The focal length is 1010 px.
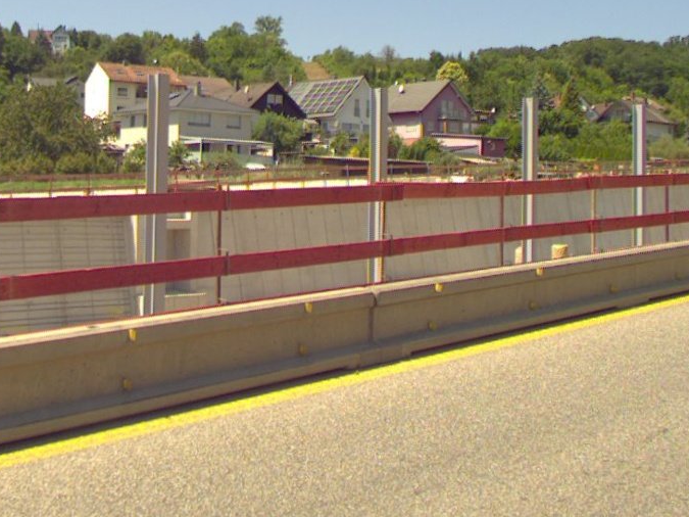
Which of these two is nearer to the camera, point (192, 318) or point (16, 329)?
point (16, 329)

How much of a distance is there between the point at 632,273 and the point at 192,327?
105 feet

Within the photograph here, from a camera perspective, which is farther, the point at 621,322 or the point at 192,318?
the point at 192,318

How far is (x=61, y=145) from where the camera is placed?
7096cm

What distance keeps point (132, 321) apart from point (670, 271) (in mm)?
30842

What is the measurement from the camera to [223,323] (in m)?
42.6

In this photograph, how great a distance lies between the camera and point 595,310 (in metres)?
9.93

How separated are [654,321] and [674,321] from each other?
25 centimetres

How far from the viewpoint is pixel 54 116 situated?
7303 cm

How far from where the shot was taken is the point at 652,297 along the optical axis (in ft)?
34.9

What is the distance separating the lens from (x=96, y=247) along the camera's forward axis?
3881 cm

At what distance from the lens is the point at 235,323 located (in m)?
43.1

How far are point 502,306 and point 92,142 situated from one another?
224 feet

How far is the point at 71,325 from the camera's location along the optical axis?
1476 inches

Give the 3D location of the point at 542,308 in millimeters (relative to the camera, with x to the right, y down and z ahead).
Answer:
(1602, 377, 9122)

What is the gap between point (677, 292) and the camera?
11.3 metres

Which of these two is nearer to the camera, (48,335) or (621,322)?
(621,322)

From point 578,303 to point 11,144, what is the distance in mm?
67006

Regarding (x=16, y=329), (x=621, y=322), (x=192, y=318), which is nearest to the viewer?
(x=621, y=322)

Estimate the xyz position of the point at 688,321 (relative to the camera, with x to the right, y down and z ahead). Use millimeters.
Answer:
(2832, 476, 9443)

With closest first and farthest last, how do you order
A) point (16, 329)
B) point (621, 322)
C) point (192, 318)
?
point (621, 322), point (16, 329), point (192, 318)

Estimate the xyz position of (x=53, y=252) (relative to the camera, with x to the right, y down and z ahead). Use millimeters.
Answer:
(-10977, -101, 37236)

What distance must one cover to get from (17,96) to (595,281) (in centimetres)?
6715
